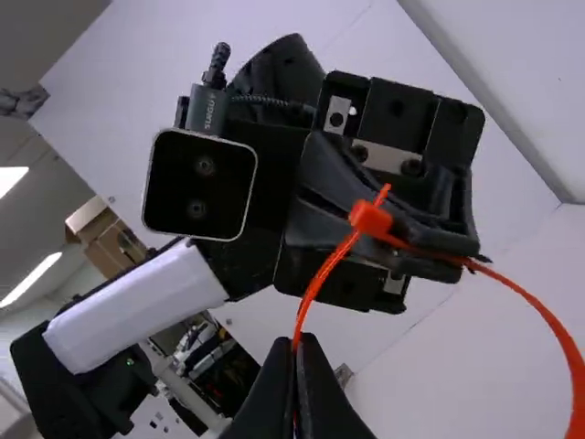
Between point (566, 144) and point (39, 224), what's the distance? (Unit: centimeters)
366.8 cm
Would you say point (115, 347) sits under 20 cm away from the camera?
no
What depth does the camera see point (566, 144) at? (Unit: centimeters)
69.0 cm
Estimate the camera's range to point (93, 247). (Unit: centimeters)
259.1 cm
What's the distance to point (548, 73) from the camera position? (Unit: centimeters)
60.6 cm
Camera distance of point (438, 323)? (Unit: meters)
0.775 m
